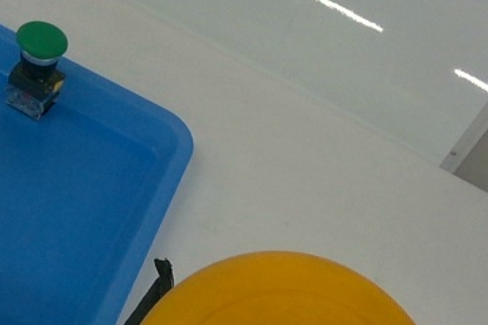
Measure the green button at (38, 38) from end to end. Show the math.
Physical size ≈ 3.6 cm
Opposite edges: (21, 27), (61, 54)
Apparent size = √((61 − 21)² + (54 − 27)²) = 48 px
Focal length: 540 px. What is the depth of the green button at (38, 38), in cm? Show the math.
Depth = focal length × physical size ÷ apparent size = 540 × 3.6 ÷ 48 = 40.5 cm
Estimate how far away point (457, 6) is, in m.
0.57
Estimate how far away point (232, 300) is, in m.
0.07
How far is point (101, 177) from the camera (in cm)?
43.9
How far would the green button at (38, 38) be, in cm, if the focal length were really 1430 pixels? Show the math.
Depth = focal length × physical size ÷ apparent size = 1430 × 3.6 ÷ 48 = 107.2 cm
